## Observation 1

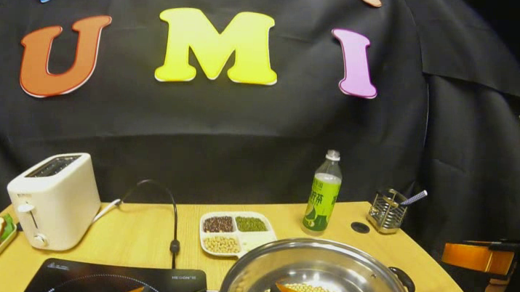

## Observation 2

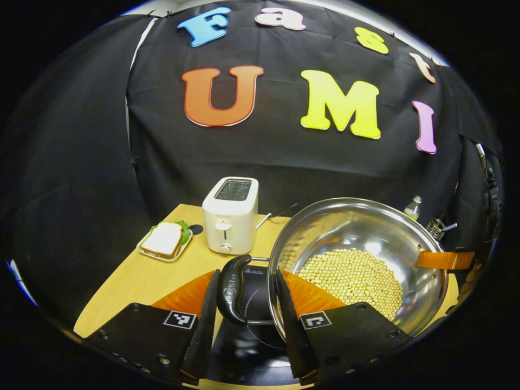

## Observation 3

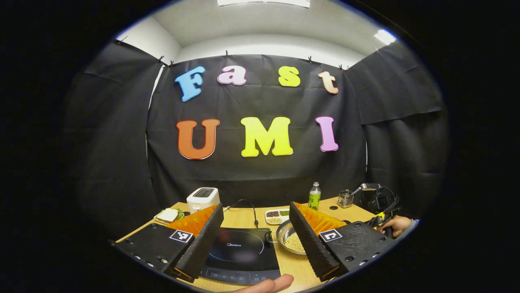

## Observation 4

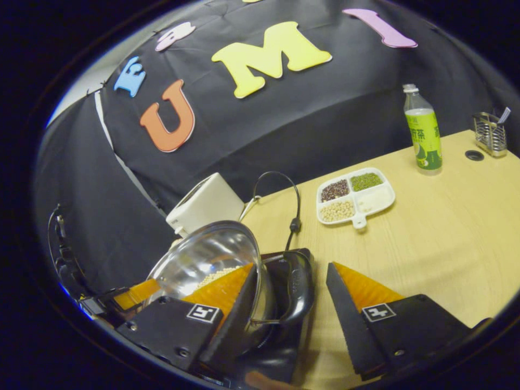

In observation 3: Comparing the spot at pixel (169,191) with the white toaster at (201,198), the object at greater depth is the spot at pixel (169,191).
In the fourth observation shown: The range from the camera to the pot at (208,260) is 28.9 centimetres.
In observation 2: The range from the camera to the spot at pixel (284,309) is 8.1 centimetres.
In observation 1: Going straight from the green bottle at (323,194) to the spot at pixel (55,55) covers 88.6 centimetres.
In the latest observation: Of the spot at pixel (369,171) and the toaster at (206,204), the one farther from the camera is the toaster at (206,204).
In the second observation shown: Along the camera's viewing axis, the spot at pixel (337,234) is 23.3 centimetres out.
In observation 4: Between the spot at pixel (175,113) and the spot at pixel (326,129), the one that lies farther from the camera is the spot at pixel (175,113).
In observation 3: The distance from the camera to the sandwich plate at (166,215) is 45.1 centimetres.
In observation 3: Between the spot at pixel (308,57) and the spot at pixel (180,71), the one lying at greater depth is the spot at pixel (308,57).
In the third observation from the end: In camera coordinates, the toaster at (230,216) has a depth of 37.2 centimetres.
